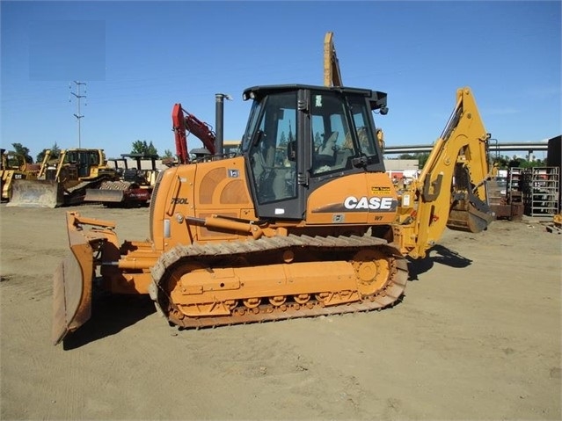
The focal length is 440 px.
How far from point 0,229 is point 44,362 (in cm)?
1034

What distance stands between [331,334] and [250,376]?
49.3 inches

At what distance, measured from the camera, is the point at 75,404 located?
3.50m

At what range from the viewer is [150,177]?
2186 cm

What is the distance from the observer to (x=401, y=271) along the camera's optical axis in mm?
5863

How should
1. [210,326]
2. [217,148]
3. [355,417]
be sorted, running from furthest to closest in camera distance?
1. [217,148]
2. [210,326]
3. [355,417]

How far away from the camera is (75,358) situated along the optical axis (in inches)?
169

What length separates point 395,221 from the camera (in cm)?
654

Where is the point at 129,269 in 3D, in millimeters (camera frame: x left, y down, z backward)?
(1814, 707, -5297)

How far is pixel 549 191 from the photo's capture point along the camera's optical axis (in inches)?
683

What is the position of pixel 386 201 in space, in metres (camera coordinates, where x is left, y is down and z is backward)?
(-1.39, -0.12, -5.80)

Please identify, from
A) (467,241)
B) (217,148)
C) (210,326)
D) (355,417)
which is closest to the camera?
(355,417)

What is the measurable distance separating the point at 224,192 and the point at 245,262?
3.00 ft

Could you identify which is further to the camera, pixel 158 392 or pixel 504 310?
pixel 504 310

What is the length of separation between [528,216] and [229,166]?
15544 mm

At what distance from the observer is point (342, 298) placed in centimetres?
562

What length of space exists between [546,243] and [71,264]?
1077cm

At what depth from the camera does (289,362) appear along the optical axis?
13.8 feet

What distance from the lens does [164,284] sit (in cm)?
496

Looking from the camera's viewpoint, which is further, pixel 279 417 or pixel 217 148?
pixel 217 148

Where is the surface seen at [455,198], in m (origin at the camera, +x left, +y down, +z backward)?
(-2.85, -0.20, -7.22)

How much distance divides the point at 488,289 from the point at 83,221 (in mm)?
5915

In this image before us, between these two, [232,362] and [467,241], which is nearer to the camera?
[232,362]
